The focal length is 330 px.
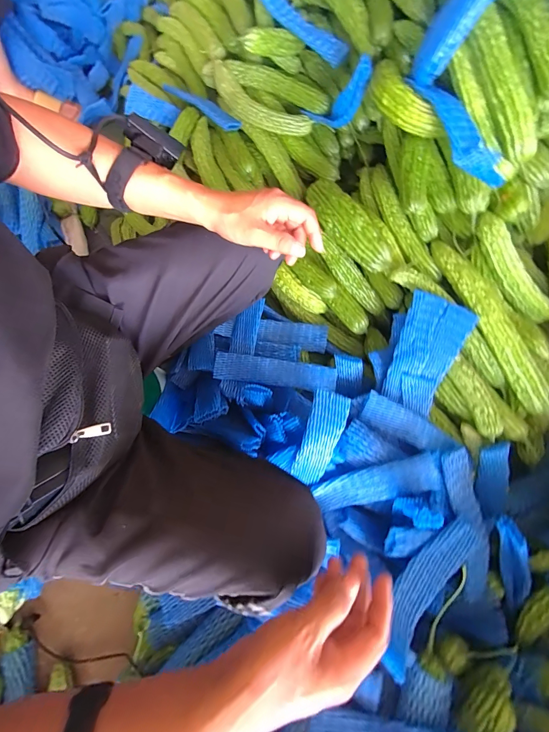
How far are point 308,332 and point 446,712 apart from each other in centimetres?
57.2

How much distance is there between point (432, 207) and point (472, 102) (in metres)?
0.166

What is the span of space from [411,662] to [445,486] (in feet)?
0.804

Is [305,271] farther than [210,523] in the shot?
Yes

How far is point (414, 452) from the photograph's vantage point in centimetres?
60.7

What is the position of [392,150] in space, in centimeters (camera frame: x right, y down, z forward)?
(23.4, -43.4, 61.3)

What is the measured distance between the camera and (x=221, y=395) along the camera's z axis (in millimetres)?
664

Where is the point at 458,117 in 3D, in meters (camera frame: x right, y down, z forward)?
(0.282, -0.386, 0.472)

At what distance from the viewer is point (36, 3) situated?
85.0cm

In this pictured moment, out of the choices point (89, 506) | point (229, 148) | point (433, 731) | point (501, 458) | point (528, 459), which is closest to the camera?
point (89, 506)

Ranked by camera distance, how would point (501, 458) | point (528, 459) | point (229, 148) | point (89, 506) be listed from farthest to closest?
point (528, 459) → point (229, 148) → point (501, 458) → point (89, 506)

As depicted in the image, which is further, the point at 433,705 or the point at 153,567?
the point at 433,705

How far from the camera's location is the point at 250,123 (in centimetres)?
68.4

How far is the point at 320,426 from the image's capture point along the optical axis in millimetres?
560

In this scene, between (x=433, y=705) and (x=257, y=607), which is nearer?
(x=257, y=607)

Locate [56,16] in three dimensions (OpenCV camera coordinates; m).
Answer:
(-0.708, -1.140, 0.896)

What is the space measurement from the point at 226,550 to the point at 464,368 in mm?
488

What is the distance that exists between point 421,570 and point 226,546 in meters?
0.355

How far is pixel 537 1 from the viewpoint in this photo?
433 mm

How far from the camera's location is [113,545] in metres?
0.388

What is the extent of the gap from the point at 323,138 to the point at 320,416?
64.9 cm

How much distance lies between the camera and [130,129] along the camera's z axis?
33.7cm

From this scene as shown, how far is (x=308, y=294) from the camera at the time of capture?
67.7cm
